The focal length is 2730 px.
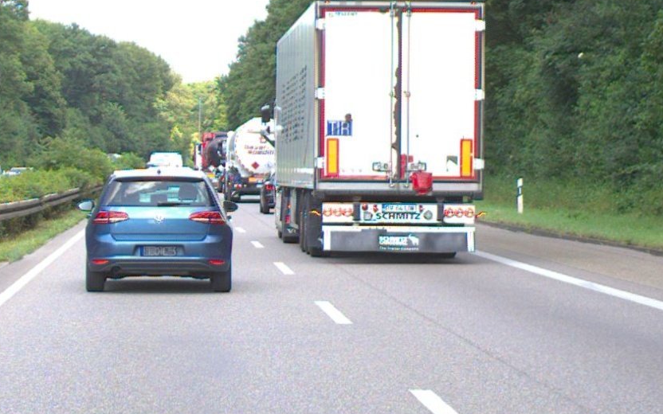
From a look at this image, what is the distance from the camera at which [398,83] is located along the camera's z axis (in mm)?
40988

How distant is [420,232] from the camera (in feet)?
135

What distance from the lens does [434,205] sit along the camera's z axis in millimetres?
41063

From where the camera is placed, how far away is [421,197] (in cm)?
4109

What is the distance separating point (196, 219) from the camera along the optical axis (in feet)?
101

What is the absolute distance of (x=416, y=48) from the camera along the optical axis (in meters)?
41.0

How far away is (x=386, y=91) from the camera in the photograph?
134ft

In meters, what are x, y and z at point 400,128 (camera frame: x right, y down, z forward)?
(1.03, -1.17, 41.01)

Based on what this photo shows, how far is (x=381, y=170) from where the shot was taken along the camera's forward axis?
41.1 metres

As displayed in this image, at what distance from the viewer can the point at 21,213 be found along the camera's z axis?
165 ft

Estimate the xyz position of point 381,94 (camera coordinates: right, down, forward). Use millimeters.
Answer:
(747, -1676, 40955)

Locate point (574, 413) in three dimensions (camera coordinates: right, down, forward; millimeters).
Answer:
(1462, 1236, 16532)

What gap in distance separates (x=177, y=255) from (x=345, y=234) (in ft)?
41.9
